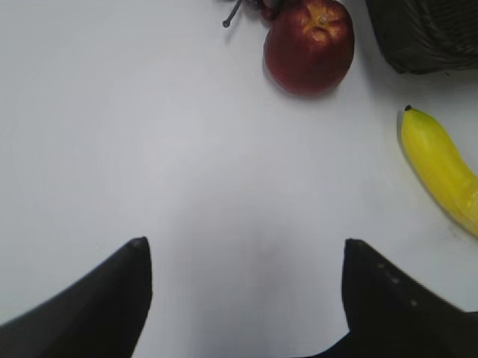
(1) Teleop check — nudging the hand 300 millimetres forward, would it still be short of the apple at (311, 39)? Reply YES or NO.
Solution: NO.
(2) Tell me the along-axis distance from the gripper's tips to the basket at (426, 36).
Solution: 18.4 centimetres.
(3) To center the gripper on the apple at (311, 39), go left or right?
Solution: Right.
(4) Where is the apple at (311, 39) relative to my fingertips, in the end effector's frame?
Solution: Right: 4.7 centimetres, then up: 6.7 centimetres, then forward: 18.3 centimetres.
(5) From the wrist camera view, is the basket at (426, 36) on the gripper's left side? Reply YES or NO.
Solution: NO.
